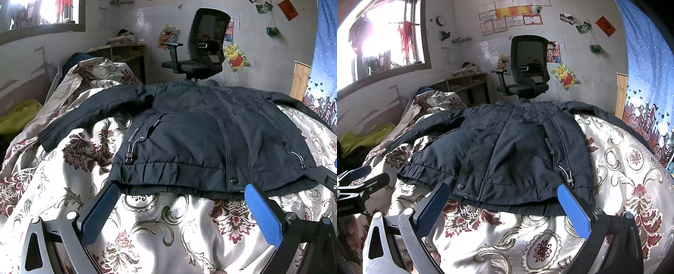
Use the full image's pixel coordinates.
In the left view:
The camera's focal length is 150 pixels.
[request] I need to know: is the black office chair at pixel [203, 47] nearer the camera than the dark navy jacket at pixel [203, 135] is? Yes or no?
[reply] no
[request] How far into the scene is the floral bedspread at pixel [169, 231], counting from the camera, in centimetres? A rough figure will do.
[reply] About 20 cm from the camera.
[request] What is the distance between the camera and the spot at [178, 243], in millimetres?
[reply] Roughly 185 mm from the viewpoint.
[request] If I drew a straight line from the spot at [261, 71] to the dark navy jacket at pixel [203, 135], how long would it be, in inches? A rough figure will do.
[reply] Close to 87 in.
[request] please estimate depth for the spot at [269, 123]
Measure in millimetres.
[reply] 332 mm from the camera.
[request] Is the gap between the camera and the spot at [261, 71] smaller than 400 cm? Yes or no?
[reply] yes
